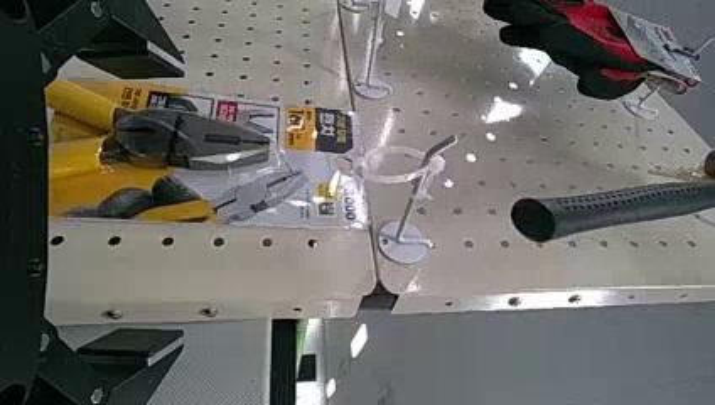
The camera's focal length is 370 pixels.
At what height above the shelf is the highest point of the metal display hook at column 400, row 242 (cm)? 8.7 cm.
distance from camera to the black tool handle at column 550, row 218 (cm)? 15.1 cm.
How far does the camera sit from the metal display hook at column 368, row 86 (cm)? 35.1 cm.
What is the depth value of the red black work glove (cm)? 29.0 cm.
